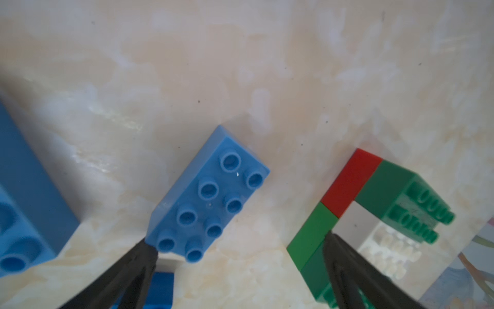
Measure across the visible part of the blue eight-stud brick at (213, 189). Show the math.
True size ≈ 6.0 cm
Endpoints: (166, 252), (245, 148)
Size in pixels = sqrt((245 - 166)^2 + (252 - 148)^2) = 131 px
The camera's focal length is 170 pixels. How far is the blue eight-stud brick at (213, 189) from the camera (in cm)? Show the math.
Distance = focal length * true size / size in pixels = 170 * 6.0 / 131 = 7.8 cm
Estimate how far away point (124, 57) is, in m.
0.074
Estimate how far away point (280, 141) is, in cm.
11.0
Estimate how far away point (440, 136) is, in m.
0.159
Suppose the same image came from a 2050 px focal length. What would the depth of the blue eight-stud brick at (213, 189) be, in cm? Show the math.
Distance = focal length * true size / size in pixels = 2050 * 6.0 / 131 = 93.9 cm
